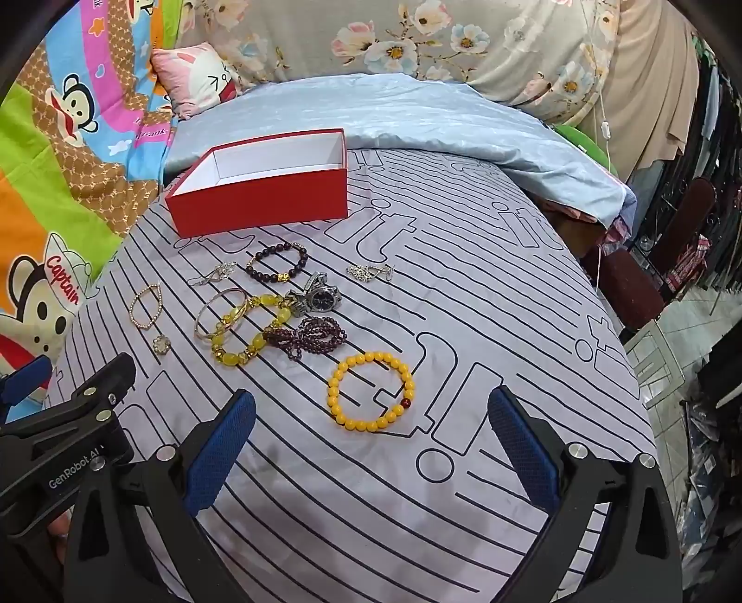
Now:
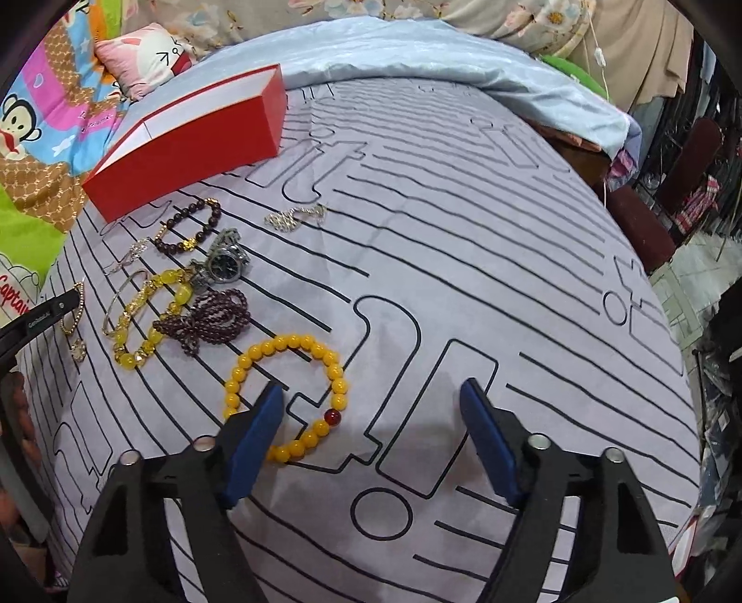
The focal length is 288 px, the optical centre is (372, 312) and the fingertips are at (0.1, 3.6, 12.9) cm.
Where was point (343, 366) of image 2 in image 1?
[411, 374]
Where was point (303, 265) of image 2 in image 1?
[380, 307]
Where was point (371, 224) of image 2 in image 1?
[424, 285]
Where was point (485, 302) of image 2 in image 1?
[496, 342]
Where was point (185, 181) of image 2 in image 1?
[265, 221]
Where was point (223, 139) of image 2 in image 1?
[308, 196]
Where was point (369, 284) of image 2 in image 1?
[425, 325]
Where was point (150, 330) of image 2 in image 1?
[254, 339]
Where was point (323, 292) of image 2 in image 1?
[395, 327]
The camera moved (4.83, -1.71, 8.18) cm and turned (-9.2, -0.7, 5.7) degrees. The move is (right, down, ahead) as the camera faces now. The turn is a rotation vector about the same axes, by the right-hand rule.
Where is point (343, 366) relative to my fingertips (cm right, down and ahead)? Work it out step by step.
In image 1: (411, 374)
Lens distortion: small
With the camera's turn undone = (411, 374) rotated by (9.2, 0.7, -5.7) degrees = (417, 323)
Parallax in x = 417 − 343 = 74 px
Pixels from centre = 417 − 372 = 45 px
Depth = (focal length × move right − pixels from centre × move ahead) ÷ parallax = (288 × 4.83 − 45 × 8.18) ÷ 74 = (1391.04 − 368.1) ÷ 74 = 1022.94 ÷ 74 = 13.8 cm
Right of the camera = (x − centre x) × depth ÷ focal length = (343 − 372) × 13.8 ÷ 288 = -1.4 cm
Down from the camera = (y − centre y) × depth ÷ focal length = (366 − 312) × 13.8 ÷ 288 = 2.6 cm
From the fingertips = (right, down, depth) − fingertips = (-1.4, 2.6, 13.8) − (0.1, 3.6, 12.9) = (-1.5, -1.0, 0.9) cm
If I closed now, would that point be between the fingertips? maybe
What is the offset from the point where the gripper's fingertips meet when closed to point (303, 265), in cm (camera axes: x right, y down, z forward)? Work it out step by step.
In image 1: (380, 307)
Lens distortion: small
With the camera's turn undone = (380, 307) rotated by (9.2, 0.7, -5.7) degrees = (381, 259)
Parallax in x = 381 − 303 = 78 px
Pixels from centre = 381 − 372 = 9 px
Depth = (focal length × move right − pixels from centre × move ahead) ÷ parallax = (288 × 4.83 − 9 × 8.18) ÷ 78 = (1391.04 − 73.62) ÷ 78 = 1317.42 ÷ 78 = 16.9 cm
Right of the camera ≈ -4.1 cm
Down from the camera ≈ -2.9 cm
From the fingertips = (right, down, depth) − fingertips = (-4.1, -2.9, 16.9) − (0.1, 3.6, 12.9) = (-4.2, -6.5, 4.0) cm
If I closed now, would that point be between the fingertips? no
